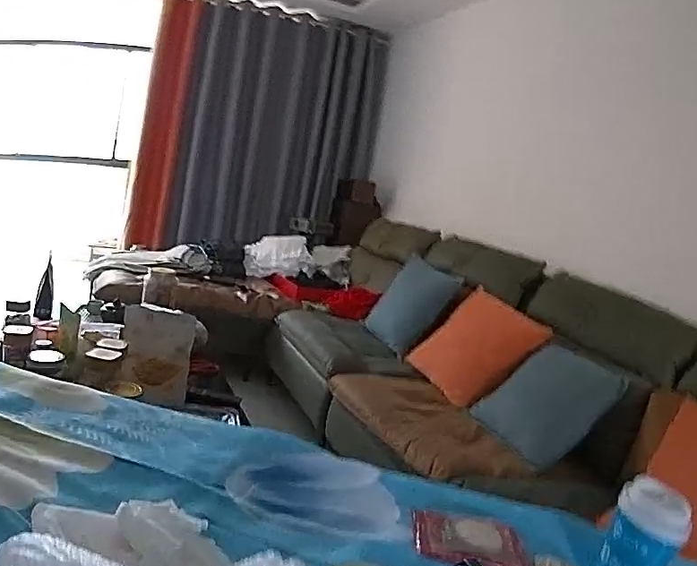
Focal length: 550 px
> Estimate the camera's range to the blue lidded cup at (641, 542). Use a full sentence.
From the lens, the blue lidded cup at (641, 542) is about 24.3 cm away.
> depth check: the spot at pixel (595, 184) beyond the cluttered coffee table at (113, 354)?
Yes
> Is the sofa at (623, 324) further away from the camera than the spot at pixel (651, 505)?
Yes
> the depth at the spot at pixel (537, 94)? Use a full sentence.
The distance from the camera to the spot at pixel (537, 94) is 195.2 cm.
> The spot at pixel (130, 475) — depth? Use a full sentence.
Measured from the camera, the spot at pixel (130, 475) is 25.3 cm away.
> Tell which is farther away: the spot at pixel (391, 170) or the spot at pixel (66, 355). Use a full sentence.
Seen from the camera, of the spot at pixel (391, 170) and the spot at pixel (66, 355) the further one is the spot at pixel (391, 170).
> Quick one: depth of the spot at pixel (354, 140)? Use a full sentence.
The estimated depth of the spot at pixel (354, 140) from the camera is 317.1 cm.
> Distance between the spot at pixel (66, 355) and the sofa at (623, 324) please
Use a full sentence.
From the spot at pixel (66, 355) to the sofa at (623, 324) it is 129.3 cm.
